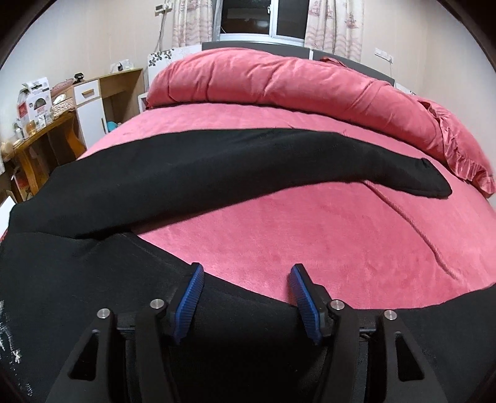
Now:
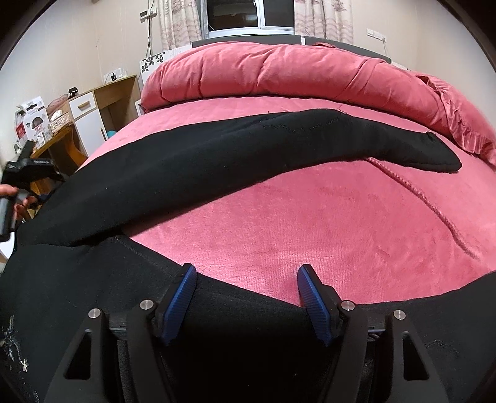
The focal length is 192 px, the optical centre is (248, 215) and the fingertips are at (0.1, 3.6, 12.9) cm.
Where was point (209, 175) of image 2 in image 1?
[221, 185]
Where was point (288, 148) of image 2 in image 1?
[294, 167]
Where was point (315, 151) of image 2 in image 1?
[318, 170]
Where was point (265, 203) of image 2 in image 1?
[271, 215]
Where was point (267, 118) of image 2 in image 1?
[273, 133]
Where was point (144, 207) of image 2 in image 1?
[155, 208]
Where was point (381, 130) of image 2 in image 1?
[379, 155]
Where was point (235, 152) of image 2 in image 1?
[246, 166]
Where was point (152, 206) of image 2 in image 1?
[163, 208]
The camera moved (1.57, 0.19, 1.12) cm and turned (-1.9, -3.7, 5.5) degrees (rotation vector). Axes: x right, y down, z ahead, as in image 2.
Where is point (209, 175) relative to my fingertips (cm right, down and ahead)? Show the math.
Same point in image 1: (221, 185)
Lens distortion: small
With the camera's turn undone = (221, 185) rotated by (1.9, 3.7, -5.5) degrees = (230, 181)
Disparity in x = 230 - 209 = 21 px
Pixels from centre = 230 - 248 = -18 px
Depth = (focal length * move right - pixels from centre * move ahead) / disparity = (192 * 1.57 - (-18) * 1.12) / 21 = (301.44 - (-20.16)) / 21 = 321.6 / 21 = 15.3 cm
Right of the camera = (x - centre x) * depth / focal length = (209 - 248) * 15.3 / 192 = -3.1 cm
Down from the camera = (y - centre y) * depth / focal length = (175 - 215) * 15.3 / 192 = -3.2 cm
From the fingertips = (right, down, depth) - fingertips = (-3.1, -3.2, 15.3) - (0.1, 3.6, 12.9) = (-3.2, -6.8, 2.4) cm
Is that point where the fingertips would close? no
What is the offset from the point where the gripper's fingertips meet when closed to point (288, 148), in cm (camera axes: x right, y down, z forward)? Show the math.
Same point in image 1: (294, 167)
Lens distortion: small
With the camera's turn undone = (294, 167) rotated by (1.9, 3.7, -5.5) degrees = (303, 154)
Disparity in x = 303 - 288 = 15 px
Pixels from centre = 303 - 248 = 55 px
Depth = (focal length * move right - pixels from centre * move ahead) / disparity = (192 * 1.57 - 55 * 1.12) / 15 = (301.44 - 61.6) / 15 = 239.84 / 15 = 16.0 cm
Right of the camera: about 3.5 cm
Down from the camera: about -5.9 cm
From the fingertips = (right, down, depth) - fingertips = (3.5, -5.9, 16.0) - (0.1, 3.6, 12.9) = (3.4, -9.5, 3.1) cm
Is that point where the fingertips would close? no
